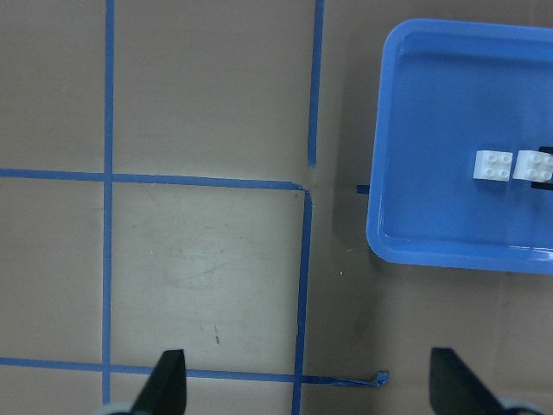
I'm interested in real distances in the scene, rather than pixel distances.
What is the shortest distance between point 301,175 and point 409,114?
0.142m

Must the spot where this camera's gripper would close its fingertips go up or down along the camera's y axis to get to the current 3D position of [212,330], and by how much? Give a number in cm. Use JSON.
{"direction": "down", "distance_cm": 9.3}

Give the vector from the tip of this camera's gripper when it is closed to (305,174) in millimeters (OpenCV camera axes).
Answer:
(19, -99, 315)

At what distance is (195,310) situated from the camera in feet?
1.619

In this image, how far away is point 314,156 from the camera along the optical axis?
1.551ft

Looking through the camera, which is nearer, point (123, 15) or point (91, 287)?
point (123, 15)

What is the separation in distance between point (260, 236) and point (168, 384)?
363 millimetres

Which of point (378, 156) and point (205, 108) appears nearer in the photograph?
point (378, 156)

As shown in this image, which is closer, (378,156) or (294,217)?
(378,156)

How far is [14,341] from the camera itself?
19.78 inches

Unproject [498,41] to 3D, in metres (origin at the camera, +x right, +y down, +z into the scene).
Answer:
(0.239, -0.182, 0.433)

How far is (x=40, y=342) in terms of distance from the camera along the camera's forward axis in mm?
502

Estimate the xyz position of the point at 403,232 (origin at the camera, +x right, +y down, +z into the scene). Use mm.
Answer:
(148, 27, 477)

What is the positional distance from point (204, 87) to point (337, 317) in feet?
1.042

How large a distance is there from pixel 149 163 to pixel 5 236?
202 mm

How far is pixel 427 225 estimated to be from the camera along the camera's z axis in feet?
1.560

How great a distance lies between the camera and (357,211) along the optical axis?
47.7 centimetres

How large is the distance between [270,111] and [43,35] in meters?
0.280

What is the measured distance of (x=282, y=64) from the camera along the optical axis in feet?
1.520

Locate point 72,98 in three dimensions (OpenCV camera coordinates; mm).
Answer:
(-244, -131, 472)

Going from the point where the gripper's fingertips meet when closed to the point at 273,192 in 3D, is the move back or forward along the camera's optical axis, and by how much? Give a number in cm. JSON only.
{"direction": "forward", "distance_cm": 31.7}

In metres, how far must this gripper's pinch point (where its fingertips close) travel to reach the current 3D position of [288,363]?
0.362

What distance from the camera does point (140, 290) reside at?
0.493 metres

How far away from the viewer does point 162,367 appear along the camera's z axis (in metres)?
0.128

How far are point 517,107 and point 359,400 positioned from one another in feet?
1.305
